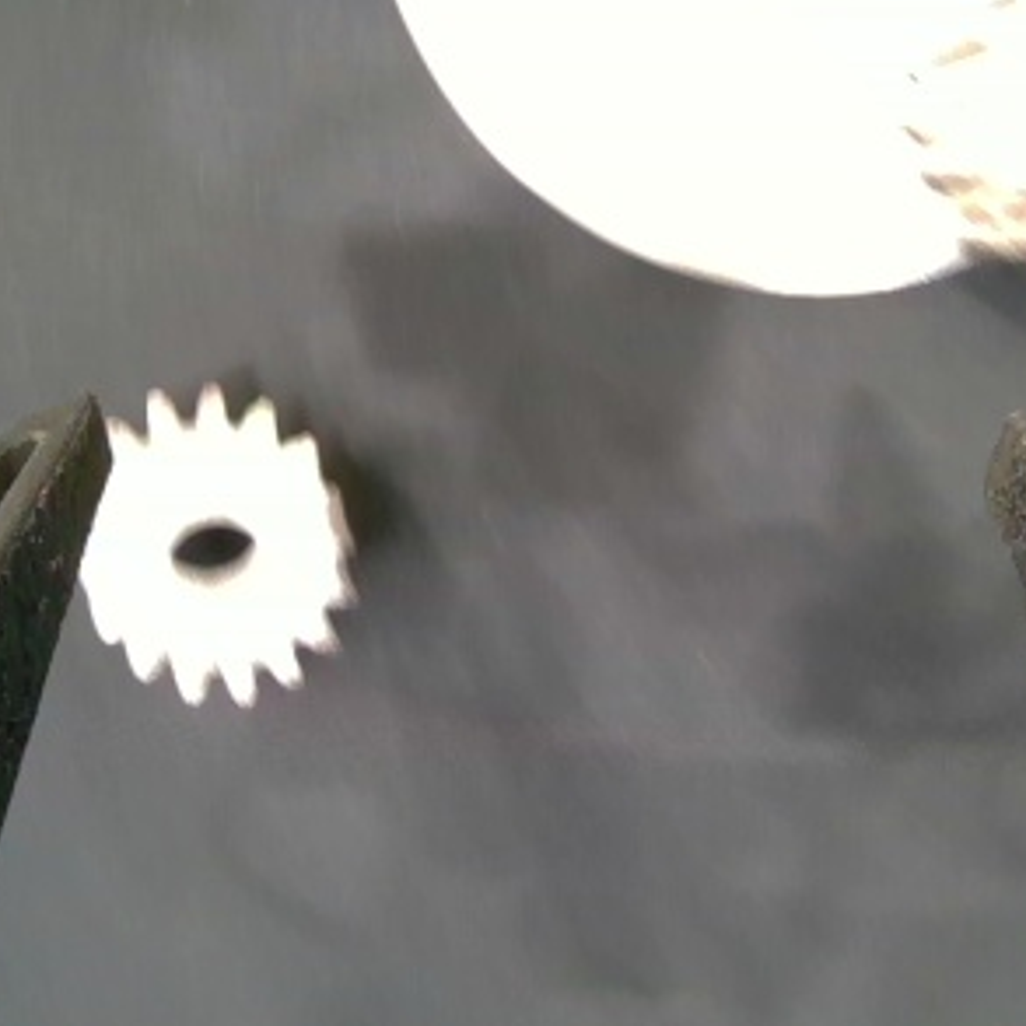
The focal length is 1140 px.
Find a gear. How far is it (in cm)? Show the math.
Location: (218, 583)
Opposite edges: (217, 386), (217, 677)
Apparent size = 677 - 386 = 291 px
True size ≈ 4.5 cm
Depth = focal length × true size / apparent size = 1140 × 4.5 / 291 = 17.6 cm
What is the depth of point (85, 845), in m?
0.208
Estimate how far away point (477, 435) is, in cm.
19.3
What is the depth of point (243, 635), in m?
0.175
